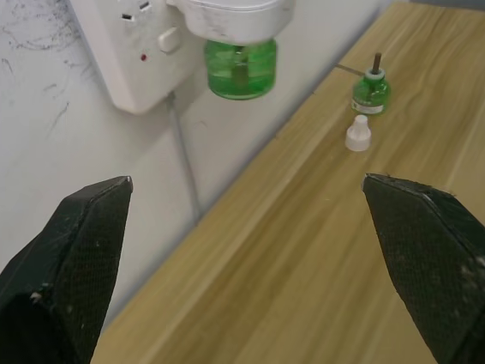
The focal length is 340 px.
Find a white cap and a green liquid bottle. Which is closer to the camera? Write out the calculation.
White cap: at (358, 134), depth ≈ 38.0 cm
Green liquid bottle: at (240, 68), depth ≈ 18.6 cm
Comparison: 18.6 < 38.0
Answer: green liquid bottle
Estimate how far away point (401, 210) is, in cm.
8.2
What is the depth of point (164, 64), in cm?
20.4
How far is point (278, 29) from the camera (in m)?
0.17
